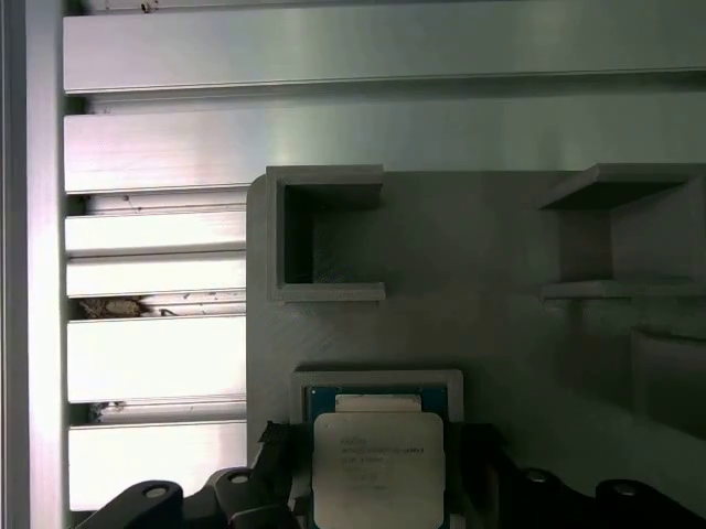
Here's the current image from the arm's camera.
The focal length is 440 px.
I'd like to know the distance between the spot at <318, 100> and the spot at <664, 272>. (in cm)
It comes to 13.4 centimeters.

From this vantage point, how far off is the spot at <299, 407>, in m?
0.145 meters or so.

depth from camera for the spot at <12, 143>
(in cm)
Estimated at 16.9 centimeters.

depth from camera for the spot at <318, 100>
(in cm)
About 17.1 centimeters from the camera.

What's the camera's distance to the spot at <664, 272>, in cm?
Its depth is about 13.4 centimeters.

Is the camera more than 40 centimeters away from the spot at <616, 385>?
No.

